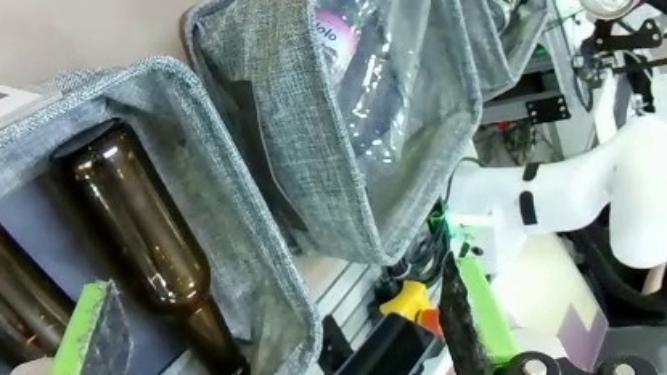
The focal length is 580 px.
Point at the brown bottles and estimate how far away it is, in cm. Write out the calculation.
Position in the image: (130, 243)
Endpoints: (132, 282), (197, 244)
Apparent size = sqrt((197 - 132)^2 + (282 - 244)^2) = 75 px
Real size ≈ 4.7 cm
Distance = focal length * real size / apparent size = 580 * 4.7 / 75 = 36.3 cm
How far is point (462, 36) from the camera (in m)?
0.590
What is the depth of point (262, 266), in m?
0.378
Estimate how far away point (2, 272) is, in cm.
26.9
